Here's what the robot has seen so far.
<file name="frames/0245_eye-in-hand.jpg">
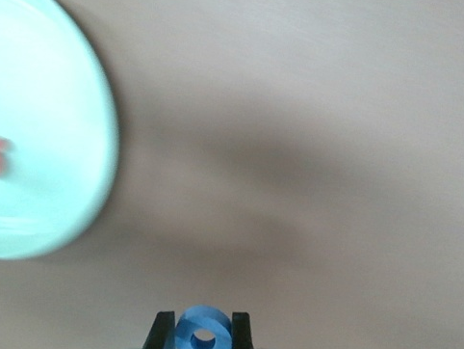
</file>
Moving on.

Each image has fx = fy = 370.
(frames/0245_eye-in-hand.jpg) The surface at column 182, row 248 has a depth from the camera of 10.9 inches.
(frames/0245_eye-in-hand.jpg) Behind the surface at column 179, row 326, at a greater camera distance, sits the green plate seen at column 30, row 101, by 3.7 inches.
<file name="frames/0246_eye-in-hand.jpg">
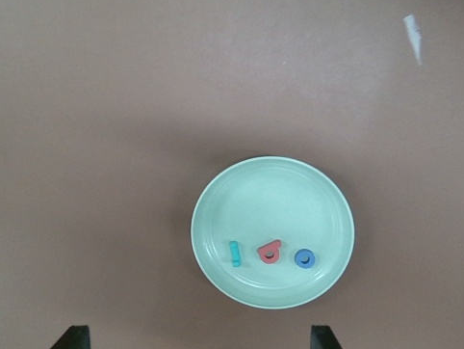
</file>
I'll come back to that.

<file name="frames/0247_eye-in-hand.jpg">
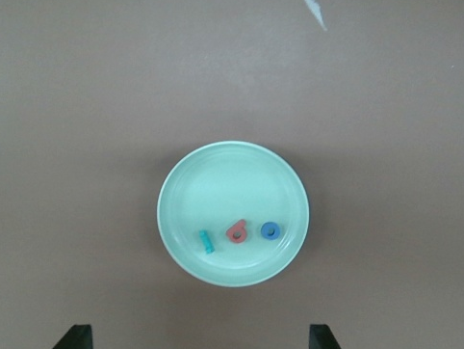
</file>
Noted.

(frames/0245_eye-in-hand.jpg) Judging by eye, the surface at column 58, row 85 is 9.8 inches from the camera.
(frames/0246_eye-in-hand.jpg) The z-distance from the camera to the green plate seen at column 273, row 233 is 18.8 inches.
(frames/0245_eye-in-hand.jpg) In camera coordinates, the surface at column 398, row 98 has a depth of 9.3 inches.
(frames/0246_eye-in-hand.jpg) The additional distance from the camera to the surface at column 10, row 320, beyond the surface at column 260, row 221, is 2.9 inches.
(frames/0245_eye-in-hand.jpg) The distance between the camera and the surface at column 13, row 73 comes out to 9.9 inches.
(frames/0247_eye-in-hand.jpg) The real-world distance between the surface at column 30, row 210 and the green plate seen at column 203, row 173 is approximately 10.1 inches.
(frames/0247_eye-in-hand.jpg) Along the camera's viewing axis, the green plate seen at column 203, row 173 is 19.6 inches out.
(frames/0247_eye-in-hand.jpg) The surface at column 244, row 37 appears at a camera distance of 18.5 inches.
